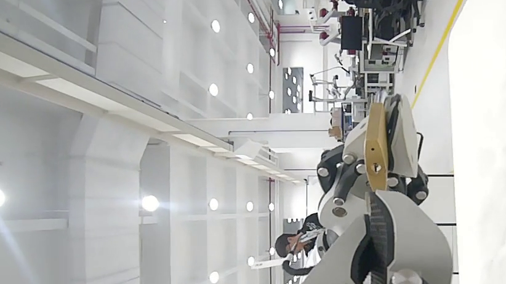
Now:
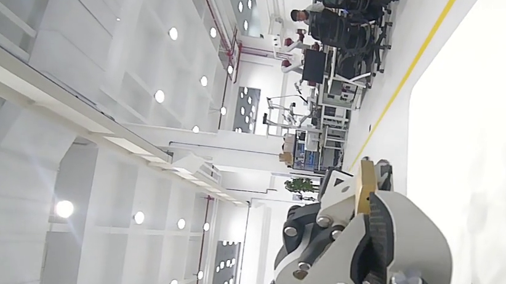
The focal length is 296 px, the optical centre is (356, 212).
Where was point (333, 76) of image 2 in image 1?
[372, 40]
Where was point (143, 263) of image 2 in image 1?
[221, 244]
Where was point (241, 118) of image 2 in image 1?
[289, 99]
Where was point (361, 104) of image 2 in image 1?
[404, 64]
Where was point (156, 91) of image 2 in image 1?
[209, 85]
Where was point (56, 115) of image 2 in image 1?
[129, 122]
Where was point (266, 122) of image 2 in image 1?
[312, 99]
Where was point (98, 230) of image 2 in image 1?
[180, 219]
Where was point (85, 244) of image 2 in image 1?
[171, 232]
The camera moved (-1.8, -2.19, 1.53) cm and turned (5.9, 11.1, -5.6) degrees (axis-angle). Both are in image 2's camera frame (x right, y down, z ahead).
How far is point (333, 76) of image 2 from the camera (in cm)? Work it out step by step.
In image 1: (372, 40)
Lens distortion: small
Corrected for the turn = (372, 40) rotated by (-5.9, -11.1, 5.6) degrees = (330, 78)
Shift in x = 330 - 333 = -3 px, too small to triangulate
Estimated depth ~ 429.5 cm
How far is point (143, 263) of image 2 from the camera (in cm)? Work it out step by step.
In image 1: (221, 244)
Lens distortion: too large to triangulate
Estimated depth ~ 430.1 cm
